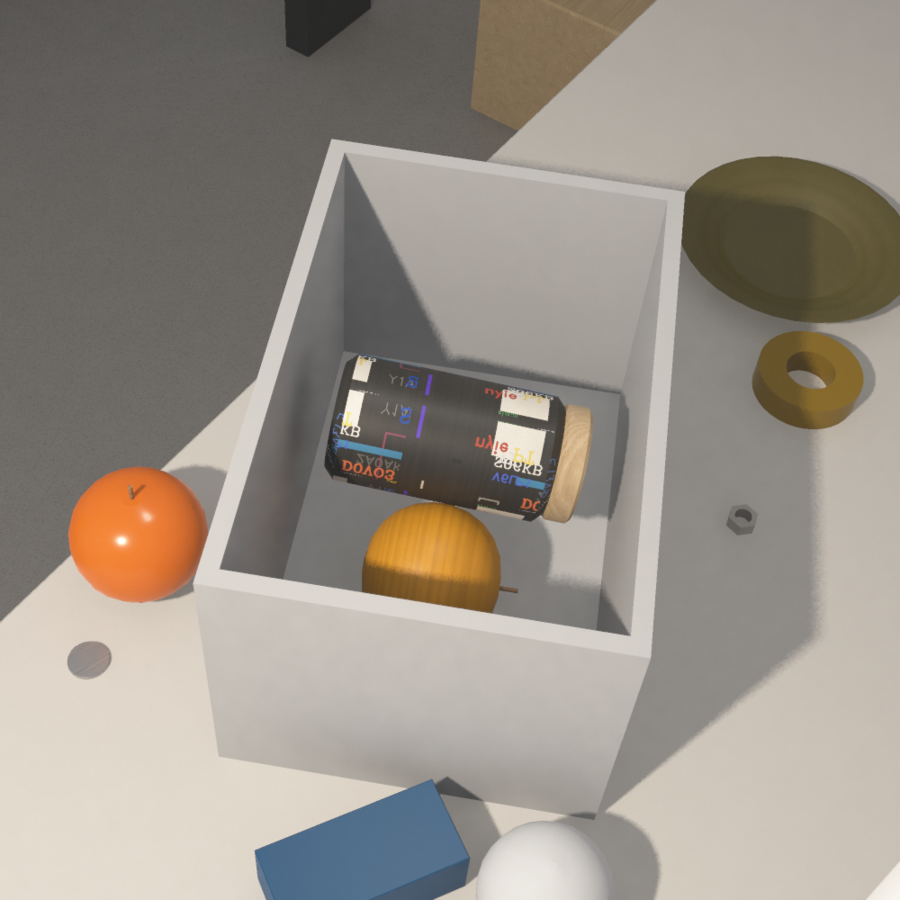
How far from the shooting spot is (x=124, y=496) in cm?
76.7

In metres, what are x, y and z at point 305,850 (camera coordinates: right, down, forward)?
(-0.069, 0.192, 0.687)

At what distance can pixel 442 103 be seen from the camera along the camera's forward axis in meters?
2.376

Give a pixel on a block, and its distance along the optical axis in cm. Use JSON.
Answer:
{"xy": [371, 853], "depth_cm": 68.8}

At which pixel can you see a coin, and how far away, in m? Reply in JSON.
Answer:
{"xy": [88, 660], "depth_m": 0.782}

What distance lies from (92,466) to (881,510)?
4.061 ft

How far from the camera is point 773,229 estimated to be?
1.025m

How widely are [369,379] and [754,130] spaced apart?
49.2 cm

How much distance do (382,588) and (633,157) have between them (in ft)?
1.529

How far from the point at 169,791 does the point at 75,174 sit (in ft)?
5.422

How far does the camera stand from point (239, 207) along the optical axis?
7.195 feet

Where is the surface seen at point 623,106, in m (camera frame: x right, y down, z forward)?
(0.134, -0.265, 1.105)

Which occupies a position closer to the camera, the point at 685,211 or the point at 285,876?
the point at 285,876

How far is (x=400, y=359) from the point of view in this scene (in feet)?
3.043

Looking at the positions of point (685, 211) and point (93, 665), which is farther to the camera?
point (685, 211)

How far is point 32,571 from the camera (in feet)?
5.815

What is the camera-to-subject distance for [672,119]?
3.607ft

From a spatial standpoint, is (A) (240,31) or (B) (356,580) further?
(A) (240,31)

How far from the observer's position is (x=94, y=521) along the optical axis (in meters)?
0.763
